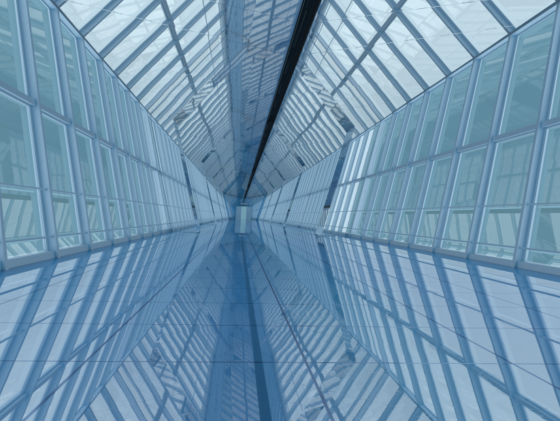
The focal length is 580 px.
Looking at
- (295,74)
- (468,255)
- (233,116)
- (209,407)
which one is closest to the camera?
(209,407)

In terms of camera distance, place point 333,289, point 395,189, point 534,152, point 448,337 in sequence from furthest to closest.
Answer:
point 395,189
point 534,152
point 333,289
point 448,337

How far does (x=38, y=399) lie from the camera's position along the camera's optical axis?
2.45 meters

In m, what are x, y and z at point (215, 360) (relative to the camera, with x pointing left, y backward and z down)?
(0.30, -3.10, 0.66)

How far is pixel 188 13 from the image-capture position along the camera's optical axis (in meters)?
9.54

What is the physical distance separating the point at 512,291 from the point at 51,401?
4.94 meters

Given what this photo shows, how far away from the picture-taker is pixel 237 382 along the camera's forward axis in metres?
2.73

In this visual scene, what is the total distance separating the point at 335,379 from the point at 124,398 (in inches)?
34.3

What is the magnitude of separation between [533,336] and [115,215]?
22.8m

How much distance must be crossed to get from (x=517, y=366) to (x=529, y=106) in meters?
35.0

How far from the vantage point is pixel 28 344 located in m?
3.36

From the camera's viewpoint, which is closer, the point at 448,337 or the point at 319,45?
the point at 448,337

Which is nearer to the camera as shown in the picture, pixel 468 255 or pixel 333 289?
pixel 333 289

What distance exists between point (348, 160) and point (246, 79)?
1116cm

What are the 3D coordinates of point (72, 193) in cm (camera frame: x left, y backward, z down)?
(357, -1052, -33)

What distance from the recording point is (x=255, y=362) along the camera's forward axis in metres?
3.09

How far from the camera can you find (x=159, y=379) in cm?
275

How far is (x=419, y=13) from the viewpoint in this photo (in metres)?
9.13

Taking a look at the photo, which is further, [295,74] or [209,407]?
[295,74]

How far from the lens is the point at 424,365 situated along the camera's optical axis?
3.09m

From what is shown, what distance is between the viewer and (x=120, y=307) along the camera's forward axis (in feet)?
15.2

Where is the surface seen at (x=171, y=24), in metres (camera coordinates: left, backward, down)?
(2.05, -10.39, -3.34)

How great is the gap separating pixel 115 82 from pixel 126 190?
1068cm
